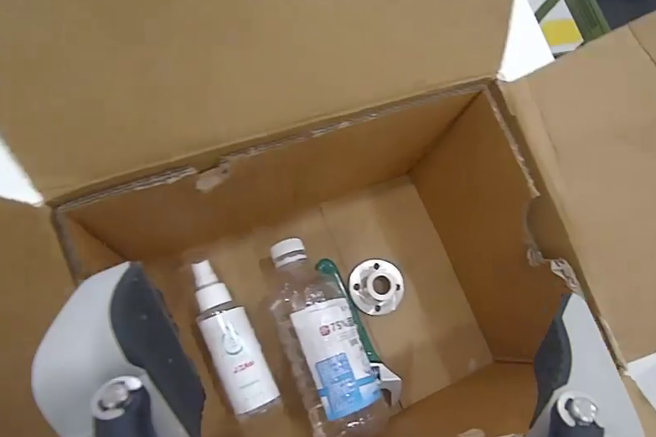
[request] Please, the length of the spray bottle @ (229, 354)?
(A) 139 millimetres
(B) 37 millimetres
(C) 89 millimetres
(D) 57 millimetres
[reply] (A) 139 millimetres
[request] Not the length, the width: how wide is the spray bottle @ (229, 354)?
(A) 13 millimetres
(B) 40 millimetres
(C) 22 millimetres
(D) 7 millimetres
[reply] (B) 40 millimetres
[request] Of the two, the spray bottle @ (229, 354) and the metal flange @ (379, 284), which one is farther back?
(A) the metal flange
(B) the spray bottle
[reply] (A) the metal flange
